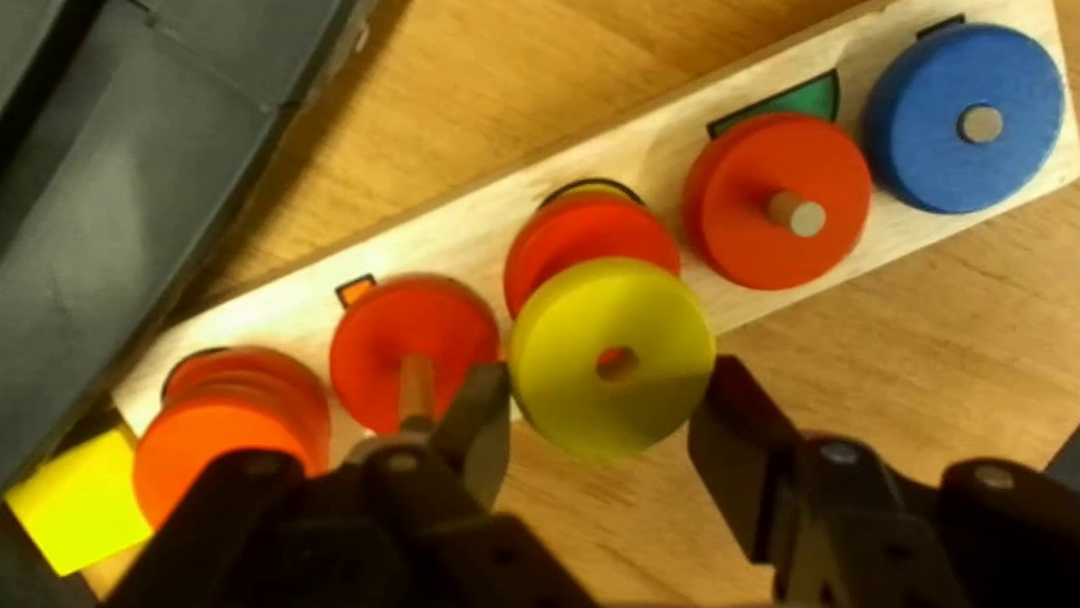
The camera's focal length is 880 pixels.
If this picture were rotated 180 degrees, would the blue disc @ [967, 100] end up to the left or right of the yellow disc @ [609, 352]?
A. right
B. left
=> B. left
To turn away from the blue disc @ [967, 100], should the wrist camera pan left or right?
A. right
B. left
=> B. left
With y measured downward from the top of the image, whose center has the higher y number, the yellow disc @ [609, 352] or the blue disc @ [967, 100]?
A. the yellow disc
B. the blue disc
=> A. the yellow disc
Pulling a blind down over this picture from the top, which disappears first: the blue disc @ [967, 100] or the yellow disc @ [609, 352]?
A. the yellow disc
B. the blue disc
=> B. the blue disc
